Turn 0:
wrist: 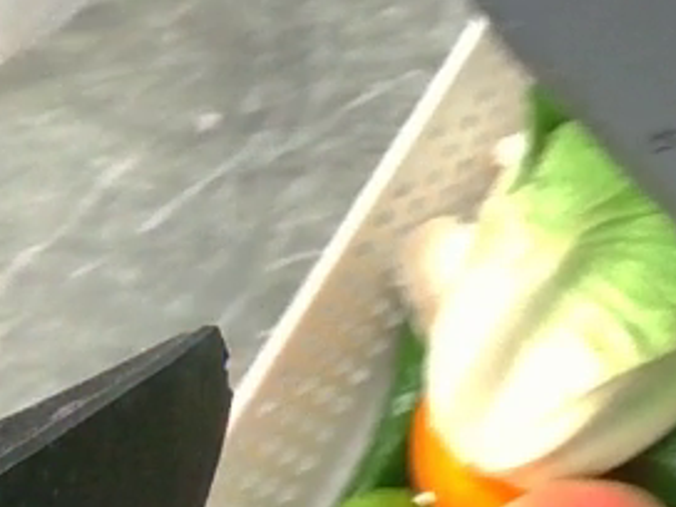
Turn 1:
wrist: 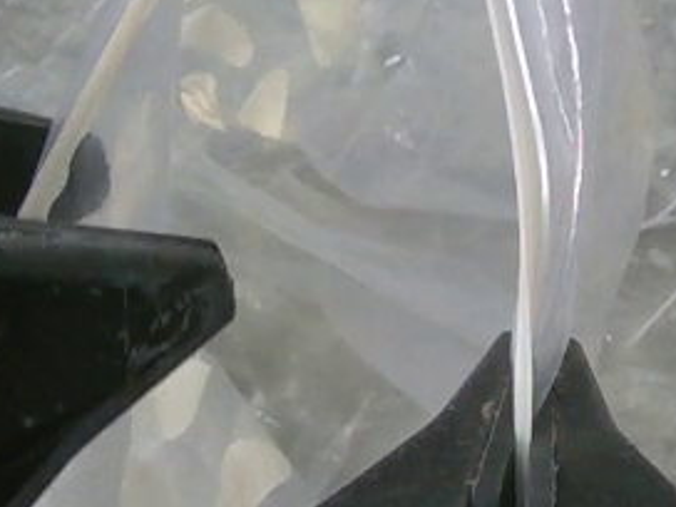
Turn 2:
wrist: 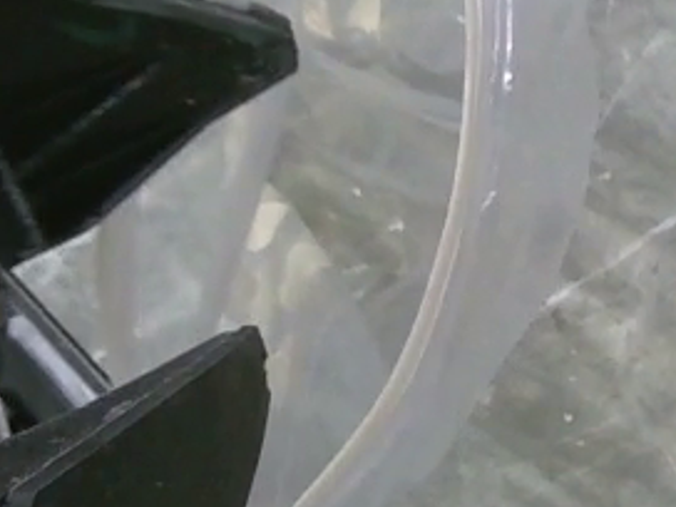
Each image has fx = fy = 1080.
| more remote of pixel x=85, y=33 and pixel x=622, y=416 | pixel x=622, y=416 |
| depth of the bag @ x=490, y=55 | 22.0 centimetres |
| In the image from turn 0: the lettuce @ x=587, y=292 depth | 34.2 centimetres |
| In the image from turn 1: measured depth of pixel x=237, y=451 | 36.1 centimetres |
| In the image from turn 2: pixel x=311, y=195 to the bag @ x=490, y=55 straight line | 26.1 centimetres |
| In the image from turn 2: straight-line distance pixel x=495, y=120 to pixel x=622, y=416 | 21.5 centimetres |
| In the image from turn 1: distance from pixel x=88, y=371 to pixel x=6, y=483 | 1.6 centimetres |
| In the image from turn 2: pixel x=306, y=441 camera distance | 45.0 centimetres |
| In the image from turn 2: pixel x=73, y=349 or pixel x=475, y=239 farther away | pixel x=73, y=349 |
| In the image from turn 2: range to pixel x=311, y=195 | 47.7 centimetres |
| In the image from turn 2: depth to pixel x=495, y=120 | 22.3 centimetres |
